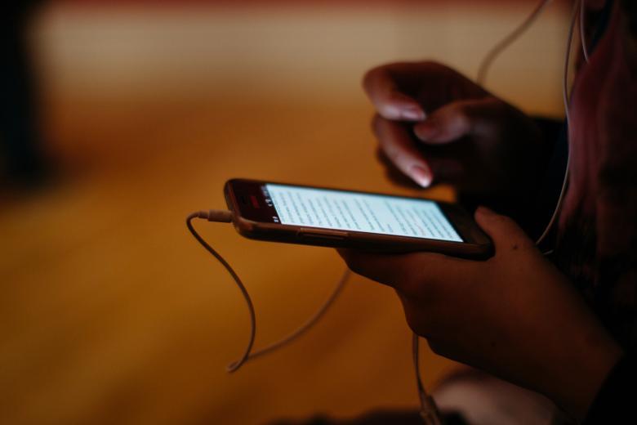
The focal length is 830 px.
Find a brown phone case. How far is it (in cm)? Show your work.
Location: (358, 238)
Endpoints: (233, 216), (491, 245)
Span in pixels = √((491 - 233)² + (245 - 216)²) = 260 px
Physical span ≈ 12.8 cm
Depth = focal length × physical span / span in pixels = 830 × 12.8 / 260 = 40.9 cm
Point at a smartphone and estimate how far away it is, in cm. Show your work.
Location: (354, 218)
Endpoints: (226, 201), (488, 238)
Span in pixels = √((488 - 226)² + (238 - 201)²) = 265 px
Physical span ≈ 14.2 cm
Depth = focal length × physical span / span in pixels = 830 × 14.2 / 265 = 44.5 cm
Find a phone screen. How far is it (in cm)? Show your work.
Location: (358, 212)
Endpoints: (265, 198), (452, 225)
Span in pixels = √((452 - 265)² + (225 - 198)²) = 189 px
Physical span ≈ 10.7 cm
Depth = focal length × physical span / span in pixels = 830 × 10.7 / 189 = 47.0 cm
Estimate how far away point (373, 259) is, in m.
0.41
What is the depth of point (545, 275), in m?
0.38
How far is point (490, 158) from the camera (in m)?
0.53
